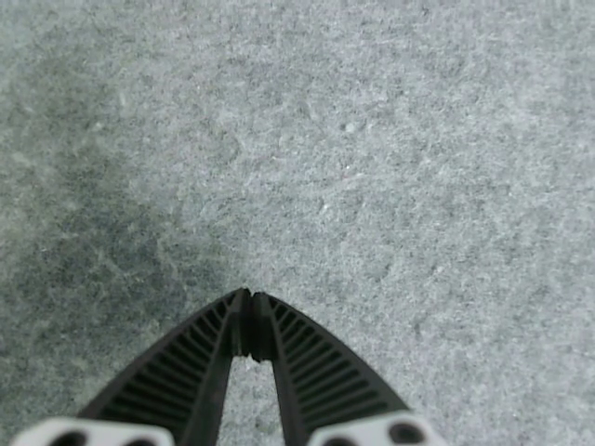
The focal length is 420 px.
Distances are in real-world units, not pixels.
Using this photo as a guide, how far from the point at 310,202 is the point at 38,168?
12.2cm

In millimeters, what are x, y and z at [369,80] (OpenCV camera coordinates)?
(29, -65, 190)

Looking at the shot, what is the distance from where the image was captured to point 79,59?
0.197 m

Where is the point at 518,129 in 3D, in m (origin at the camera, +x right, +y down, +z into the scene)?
(0.093, -0.041, 0.184)

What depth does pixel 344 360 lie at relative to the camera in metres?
0.096

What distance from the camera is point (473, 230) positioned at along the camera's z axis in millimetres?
176

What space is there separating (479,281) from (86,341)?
16.2 centimetres

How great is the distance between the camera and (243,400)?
0.165m

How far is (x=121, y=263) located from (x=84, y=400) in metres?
0.056

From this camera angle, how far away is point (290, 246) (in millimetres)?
177

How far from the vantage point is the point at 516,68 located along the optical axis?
18.9 centimetres

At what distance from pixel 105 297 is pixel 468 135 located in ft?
0.556

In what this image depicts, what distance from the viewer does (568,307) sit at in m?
0.169

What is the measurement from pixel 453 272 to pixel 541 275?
35 mm

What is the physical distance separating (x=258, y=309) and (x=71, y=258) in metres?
0.105

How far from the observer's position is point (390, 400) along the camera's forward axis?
3.28 inches

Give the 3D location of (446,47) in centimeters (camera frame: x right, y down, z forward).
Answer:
(6.5, -8.0, 19.2)

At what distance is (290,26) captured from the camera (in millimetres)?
196
